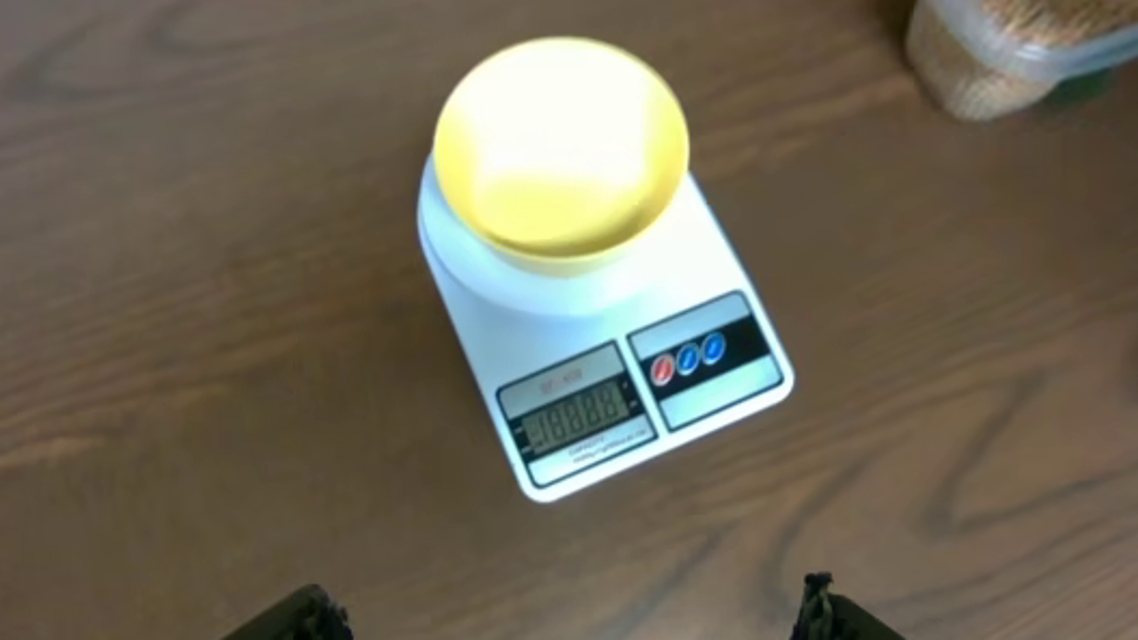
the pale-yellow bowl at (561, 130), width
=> approx. 11.5 cm
